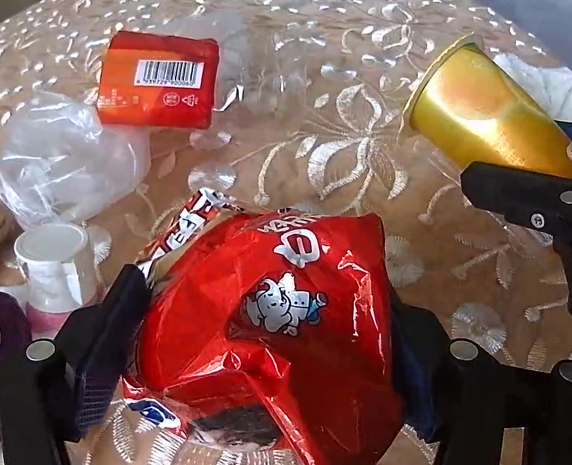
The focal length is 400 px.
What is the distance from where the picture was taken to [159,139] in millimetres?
218

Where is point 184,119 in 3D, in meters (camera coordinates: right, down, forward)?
(-0.045, -0.050, 0.169)

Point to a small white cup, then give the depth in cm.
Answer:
(54, 268), 12.2 cm

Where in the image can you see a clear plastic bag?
[67,158]

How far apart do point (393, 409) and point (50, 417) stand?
2.57 inches

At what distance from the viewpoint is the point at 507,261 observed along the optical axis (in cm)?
16.1

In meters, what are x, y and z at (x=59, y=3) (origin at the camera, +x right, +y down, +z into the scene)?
(-0.301, -0.298, 0.401)

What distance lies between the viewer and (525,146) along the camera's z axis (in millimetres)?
120

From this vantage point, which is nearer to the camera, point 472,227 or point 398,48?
point 472,227

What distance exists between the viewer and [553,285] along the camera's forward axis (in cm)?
15.0

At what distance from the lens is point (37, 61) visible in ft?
0.984

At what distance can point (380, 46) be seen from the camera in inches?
10.68

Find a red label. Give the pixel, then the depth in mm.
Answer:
(157, 81), 160 mm

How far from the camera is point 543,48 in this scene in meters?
0.271

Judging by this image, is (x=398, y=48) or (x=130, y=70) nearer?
(x=130, y=70)

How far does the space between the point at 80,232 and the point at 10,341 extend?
0.171ft

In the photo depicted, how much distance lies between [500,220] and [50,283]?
0.196m

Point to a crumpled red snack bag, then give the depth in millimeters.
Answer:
(267, 326), 81 millimeters

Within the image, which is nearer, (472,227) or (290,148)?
(472,227)

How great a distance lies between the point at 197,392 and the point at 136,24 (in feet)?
1.186

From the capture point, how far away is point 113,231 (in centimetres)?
18.0
